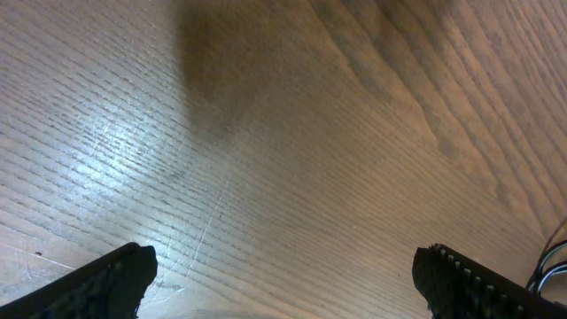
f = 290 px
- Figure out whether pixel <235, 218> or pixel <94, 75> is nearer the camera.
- Pixel <94, 75>
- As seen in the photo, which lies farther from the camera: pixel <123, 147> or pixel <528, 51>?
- Pixel <528, 51>
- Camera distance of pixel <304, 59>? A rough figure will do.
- 0.16 m
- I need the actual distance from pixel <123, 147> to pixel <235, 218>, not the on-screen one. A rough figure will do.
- 0.08 m
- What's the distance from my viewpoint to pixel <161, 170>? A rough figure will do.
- 0.17 m
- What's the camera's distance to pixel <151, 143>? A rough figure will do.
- 0.16 m
